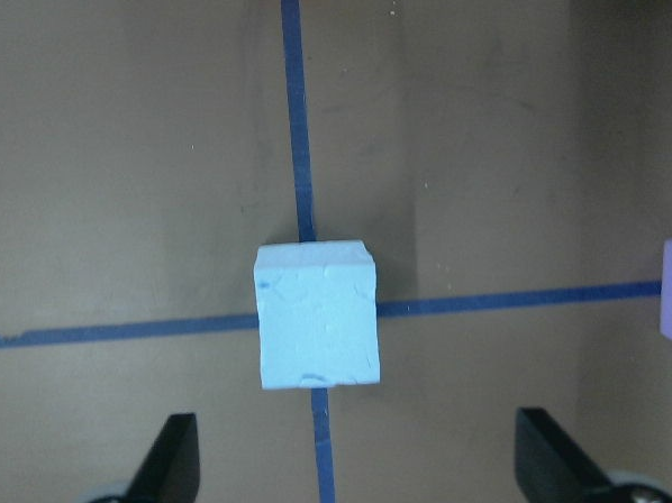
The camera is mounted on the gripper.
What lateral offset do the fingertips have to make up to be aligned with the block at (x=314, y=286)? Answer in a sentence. The lateral offset of the block at (x=314, y=286) from the gripper fingertips is 1.2 centimeters to the left.
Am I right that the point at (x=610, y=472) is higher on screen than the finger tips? No.
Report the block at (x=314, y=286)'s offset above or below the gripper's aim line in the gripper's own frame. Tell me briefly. Go 2.2 centimeters up.
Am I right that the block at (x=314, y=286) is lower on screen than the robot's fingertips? No.
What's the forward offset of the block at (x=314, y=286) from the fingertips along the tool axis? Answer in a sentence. Measured along the approach axis, the fingertips are short of the block at (x=314, y=286) by 9.4 centimeters.
